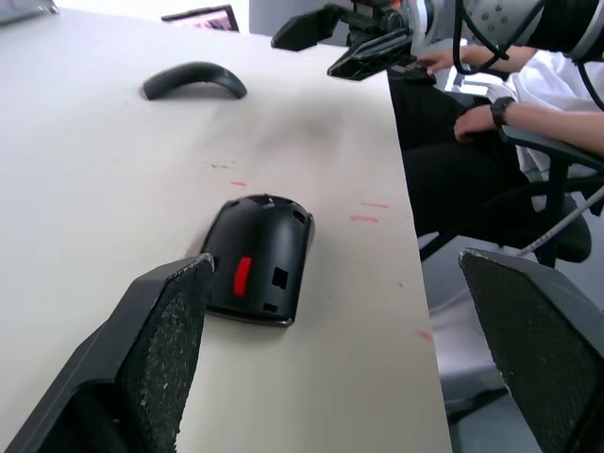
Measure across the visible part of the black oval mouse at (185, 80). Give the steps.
Real size: about 10.0 cm
Edge pixels: (145, 81), (240, 80)
Size in pixels = sqrt((240 - 145)^2 + (81 - 80)^2) = 95 px
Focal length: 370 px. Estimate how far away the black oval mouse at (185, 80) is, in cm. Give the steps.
Distance from the camera = focal length * real size / size in pixels = 370 * 10.0 / 95 = 38.9 cm
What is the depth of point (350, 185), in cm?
30.1
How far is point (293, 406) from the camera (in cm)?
15.7
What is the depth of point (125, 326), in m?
0.06
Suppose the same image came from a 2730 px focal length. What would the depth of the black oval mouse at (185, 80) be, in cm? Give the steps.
Distance from the camera = focal length * real size / size in pixels = 2730 * 10.0 / 95 = 287.4 cm
